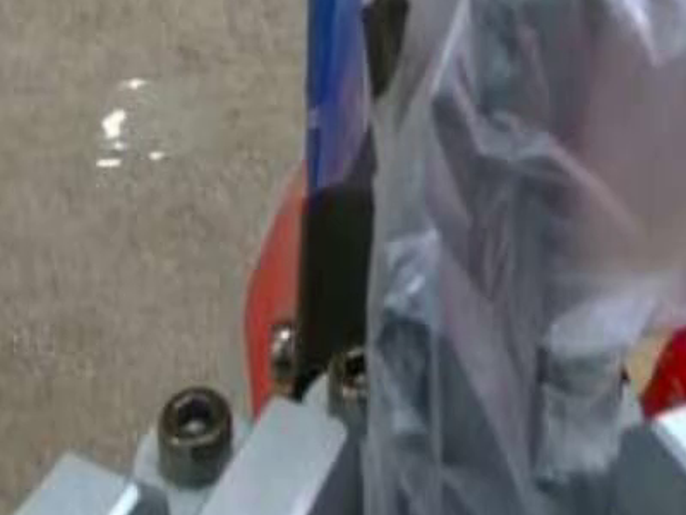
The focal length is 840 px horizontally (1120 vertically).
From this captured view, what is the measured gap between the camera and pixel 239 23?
55.7 cm

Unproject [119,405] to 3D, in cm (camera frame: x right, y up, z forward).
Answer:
(-11.8, -5.8, 45.1)

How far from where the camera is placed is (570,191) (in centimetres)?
8.7

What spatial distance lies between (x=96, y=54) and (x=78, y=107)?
1.24 inches

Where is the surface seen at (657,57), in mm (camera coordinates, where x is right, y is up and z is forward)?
(32, 15, 83)

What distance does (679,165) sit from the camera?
0.087m

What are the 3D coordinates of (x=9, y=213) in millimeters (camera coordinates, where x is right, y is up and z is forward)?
(-184, 19, 463)

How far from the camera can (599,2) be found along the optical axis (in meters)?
0.082

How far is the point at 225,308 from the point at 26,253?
0.366 feet

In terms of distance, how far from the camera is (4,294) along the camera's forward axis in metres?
0.448

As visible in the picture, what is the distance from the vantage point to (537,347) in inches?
3.54

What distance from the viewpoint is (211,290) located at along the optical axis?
1.605ft

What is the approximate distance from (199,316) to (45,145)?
0.384 ft

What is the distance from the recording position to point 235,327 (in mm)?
488

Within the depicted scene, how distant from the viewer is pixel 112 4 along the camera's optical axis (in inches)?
20.82
